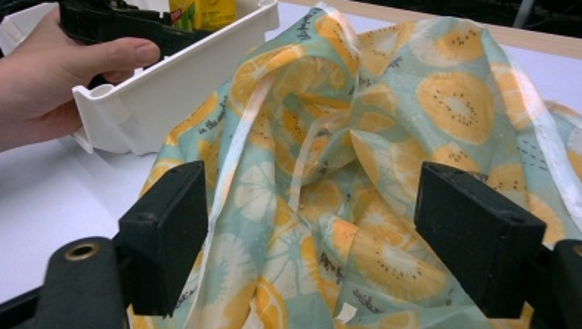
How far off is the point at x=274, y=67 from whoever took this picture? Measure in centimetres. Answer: The depth is 16.9 cm.
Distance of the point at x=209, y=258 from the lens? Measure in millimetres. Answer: 142 mm, roughly.
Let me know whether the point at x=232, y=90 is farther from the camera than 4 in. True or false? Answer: True
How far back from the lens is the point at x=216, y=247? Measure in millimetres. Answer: The camera is 144 mm from the point at x=216, y=247.
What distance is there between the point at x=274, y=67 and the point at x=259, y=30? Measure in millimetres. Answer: roughly 152 mm
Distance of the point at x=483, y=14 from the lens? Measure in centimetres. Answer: About 171.9 cm.
